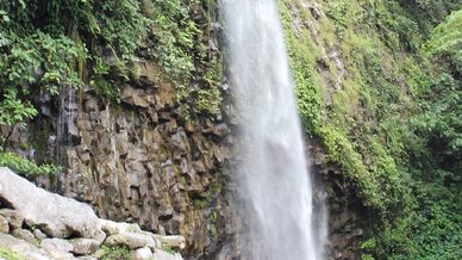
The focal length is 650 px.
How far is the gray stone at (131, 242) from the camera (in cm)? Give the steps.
Endpoints: (105, 242), (155, 242)
Actual size: about 38.1 cm
Size in pixels = 155 - 105 = 50 px
Depth = focal length * actual size / size in pixels = 650 * 38.1 / 50 = 495.3 cm
